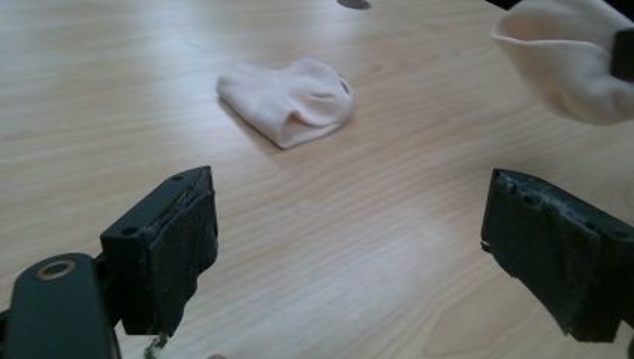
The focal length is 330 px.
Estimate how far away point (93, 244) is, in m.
0.161
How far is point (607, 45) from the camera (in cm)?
16.9
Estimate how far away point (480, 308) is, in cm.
16.3
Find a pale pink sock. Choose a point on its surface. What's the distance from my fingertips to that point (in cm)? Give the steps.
Where the fingertips would meet: pixel (344, 201), depth ≈ 11.4 cm
Pale pink sock: pixel (290, 100), depth ≈ 23.7 cm
Forward = object depth - fingertip depth = 23.7 - 11.4 = 12.3 cm
Right of the fingertips ≈ -2.9 cm
Down from the fingertips ≈ -6.5 cm
Straight-line distance = √(forward² + right² + down²) = √(12.3² + (-2.9)² + (-6.5)²) = 14.2 cm
